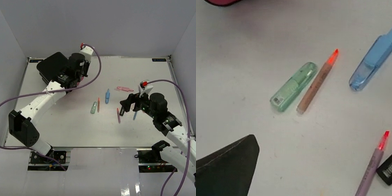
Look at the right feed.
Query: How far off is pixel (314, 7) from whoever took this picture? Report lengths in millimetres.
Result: 454
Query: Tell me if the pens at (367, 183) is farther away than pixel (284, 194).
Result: Nope
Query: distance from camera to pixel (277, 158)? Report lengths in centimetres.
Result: 38.1
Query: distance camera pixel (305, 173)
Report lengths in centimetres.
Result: 35.4
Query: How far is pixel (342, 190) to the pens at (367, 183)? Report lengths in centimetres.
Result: 3.4
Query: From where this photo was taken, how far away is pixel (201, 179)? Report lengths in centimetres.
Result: 9.6
